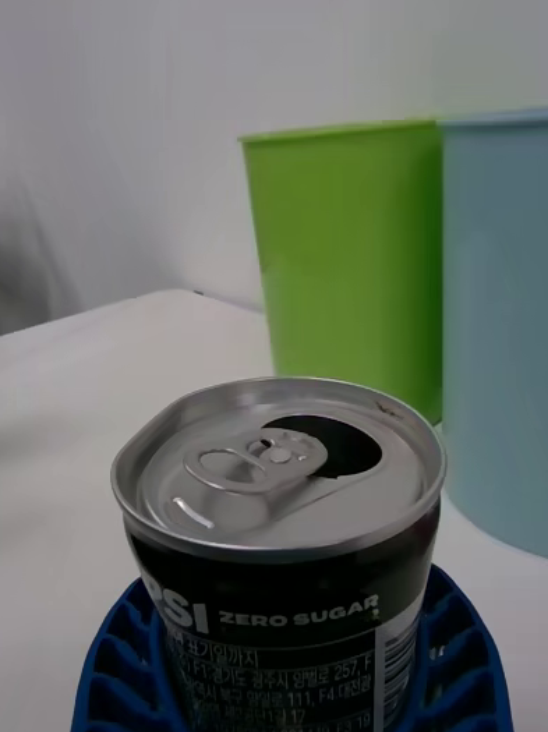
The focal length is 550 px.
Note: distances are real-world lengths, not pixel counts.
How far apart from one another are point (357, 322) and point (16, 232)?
4.928 ft

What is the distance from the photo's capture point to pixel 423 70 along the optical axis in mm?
445

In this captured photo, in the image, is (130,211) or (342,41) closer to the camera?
(342,41)

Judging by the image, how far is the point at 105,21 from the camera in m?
0.802

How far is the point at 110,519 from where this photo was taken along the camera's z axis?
366 mm

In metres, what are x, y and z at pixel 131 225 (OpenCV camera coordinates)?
(-0.248, -0.246, 0.976)

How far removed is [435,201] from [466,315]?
0.102m

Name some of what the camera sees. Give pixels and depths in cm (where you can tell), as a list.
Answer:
- lime green bin (347, 247): 35.5 cm
- aluminum can (285, 527)
- light blue bin (545, 333): 24.5 cm

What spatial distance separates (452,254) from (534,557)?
170 millimetres

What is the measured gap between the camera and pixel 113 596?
30.1 centimetres

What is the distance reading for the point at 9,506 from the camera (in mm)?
393

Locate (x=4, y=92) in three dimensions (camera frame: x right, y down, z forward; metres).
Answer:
(-0.593, -0.602, 1.239)

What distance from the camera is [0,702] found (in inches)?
9.74

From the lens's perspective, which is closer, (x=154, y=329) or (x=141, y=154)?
(x=154, y=329)

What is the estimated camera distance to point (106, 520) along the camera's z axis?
36.5cm

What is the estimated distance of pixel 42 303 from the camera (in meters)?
1.650

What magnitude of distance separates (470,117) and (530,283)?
79 mm
